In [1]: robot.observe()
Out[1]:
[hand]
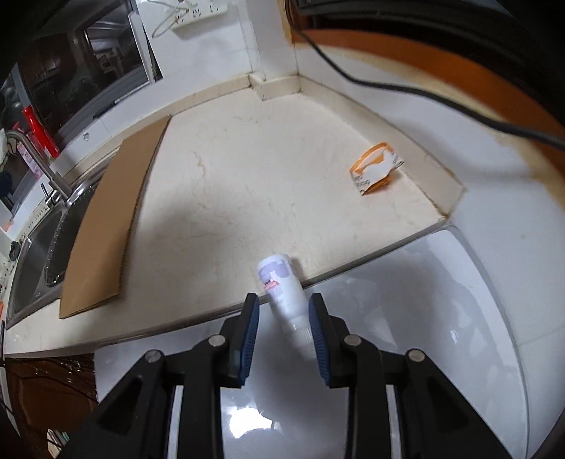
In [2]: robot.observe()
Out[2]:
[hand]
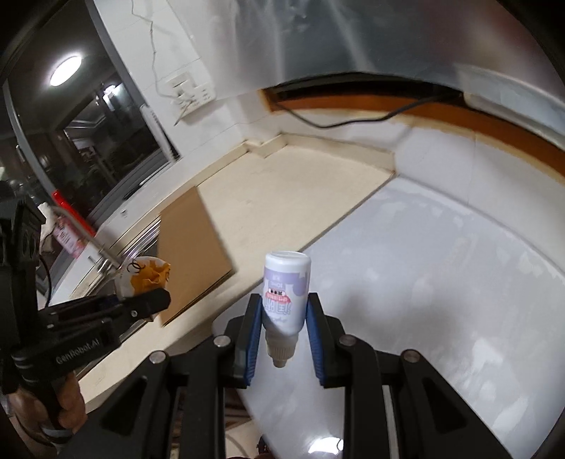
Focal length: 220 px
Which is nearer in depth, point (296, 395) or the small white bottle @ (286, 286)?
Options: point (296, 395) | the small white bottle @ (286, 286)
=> the small white bottle @ (286, 286)
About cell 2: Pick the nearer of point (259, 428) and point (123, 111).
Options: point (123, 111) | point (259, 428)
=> point (259, 428)
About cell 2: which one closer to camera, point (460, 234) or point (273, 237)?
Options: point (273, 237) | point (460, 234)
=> point (460, 234)
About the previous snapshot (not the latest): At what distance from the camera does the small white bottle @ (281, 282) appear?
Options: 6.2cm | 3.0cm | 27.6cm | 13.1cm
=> 13.1cm
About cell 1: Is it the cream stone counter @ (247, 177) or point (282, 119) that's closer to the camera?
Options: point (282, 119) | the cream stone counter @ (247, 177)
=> the cream stone counter @ (247, 177)
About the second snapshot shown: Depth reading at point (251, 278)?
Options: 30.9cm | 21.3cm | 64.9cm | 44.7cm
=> 30.9cm
